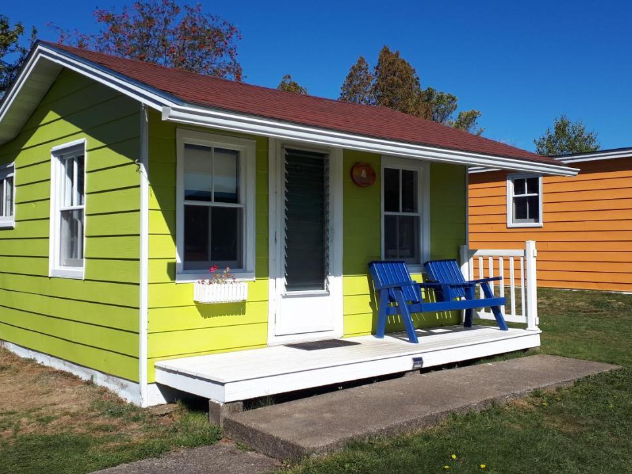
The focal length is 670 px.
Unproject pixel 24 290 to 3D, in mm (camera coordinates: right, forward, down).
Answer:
(-3260, 7455, 600)

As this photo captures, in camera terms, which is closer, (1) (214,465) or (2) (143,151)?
(1) (214,465)

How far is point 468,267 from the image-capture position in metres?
8.33

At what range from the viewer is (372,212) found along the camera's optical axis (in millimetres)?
7280

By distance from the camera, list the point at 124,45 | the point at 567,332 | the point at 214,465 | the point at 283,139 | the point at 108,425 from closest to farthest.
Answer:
the point at 214,465
the point at 108,425
the point at 283,139
the point at 567,332
the point at 124,45

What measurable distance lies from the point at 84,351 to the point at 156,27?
1896 centimetres

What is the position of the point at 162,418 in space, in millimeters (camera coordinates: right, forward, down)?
(-1193, 5220, 1413)

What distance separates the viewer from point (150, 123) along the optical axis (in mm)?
5466

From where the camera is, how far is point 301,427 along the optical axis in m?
4.30

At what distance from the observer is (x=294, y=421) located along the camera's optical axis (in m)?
4.46

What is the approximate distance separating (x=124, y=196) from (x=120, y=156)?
0.36 metres

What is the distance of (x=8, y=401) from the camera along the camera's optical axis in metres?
5.69

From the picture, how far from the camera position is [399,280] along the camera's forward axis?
7202 mm

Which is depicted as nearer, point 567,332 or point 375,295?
point 375,295

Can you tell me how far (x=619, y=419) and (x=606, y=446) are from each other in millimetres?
733

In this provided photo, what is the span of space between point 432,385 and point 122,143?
3.30 m

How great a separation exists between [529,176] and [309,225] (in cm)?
802

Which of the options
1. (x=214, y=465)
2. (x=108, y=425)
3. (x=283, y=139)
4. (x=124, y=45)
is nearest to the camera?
(x=214, y=465)

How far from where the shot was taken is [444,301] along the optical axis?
6.98 m

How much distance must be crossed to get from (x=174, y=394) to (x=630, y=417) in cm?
352

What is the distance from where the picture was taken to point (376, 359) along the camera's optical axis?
5793 mm

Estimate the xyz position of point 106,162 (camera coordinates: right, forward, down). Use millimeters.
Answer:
(-1857, 5937, -658)

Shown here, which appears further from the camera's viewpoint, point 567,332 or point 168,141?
point 567,332
